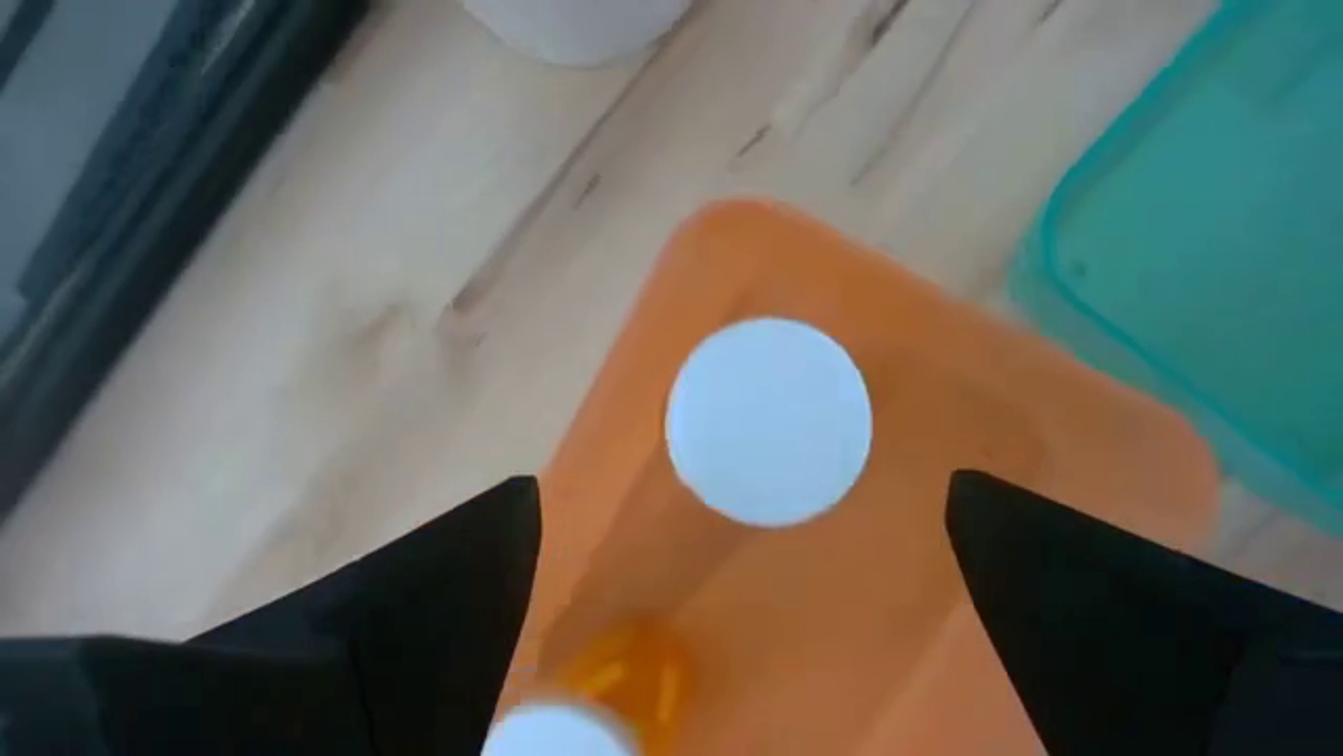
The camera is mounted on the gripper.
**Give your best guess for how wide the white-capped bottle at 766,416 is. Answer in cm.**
That'd be about 4.5 cm.

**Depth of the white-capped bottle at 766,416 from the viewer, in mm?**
It's about 150 mm away.

